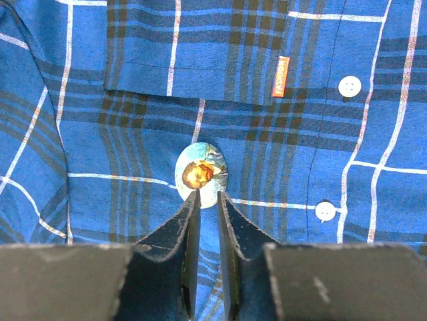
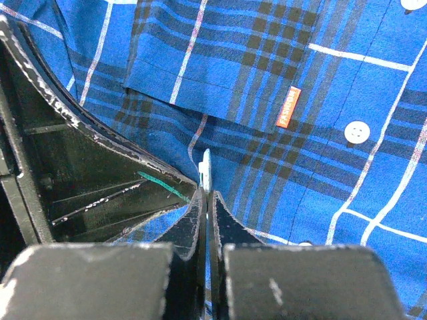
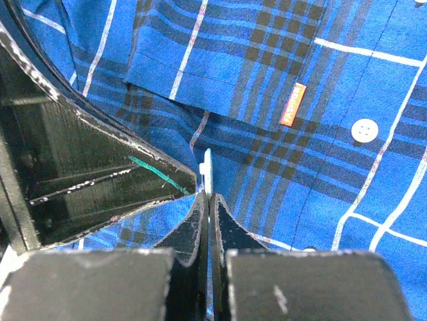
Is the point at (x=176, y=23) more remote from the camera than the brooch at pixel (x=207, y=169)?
yep
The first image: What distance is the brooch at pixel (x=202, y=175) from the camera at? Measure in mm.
176 millimetres
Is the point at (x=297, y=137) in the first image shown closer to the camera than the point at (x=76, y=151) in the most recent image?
nope
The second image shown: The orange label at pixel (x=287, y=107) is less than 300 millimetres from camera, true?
yep
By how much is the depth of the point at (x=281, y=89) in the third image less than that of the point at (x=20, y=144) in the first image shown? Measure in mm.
40 millimetres
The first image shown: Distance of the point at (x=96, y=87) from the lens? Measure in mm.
184 millimetres
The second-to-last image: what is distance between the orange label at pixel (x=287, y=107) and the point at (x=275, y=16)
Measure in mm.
53 millimetres
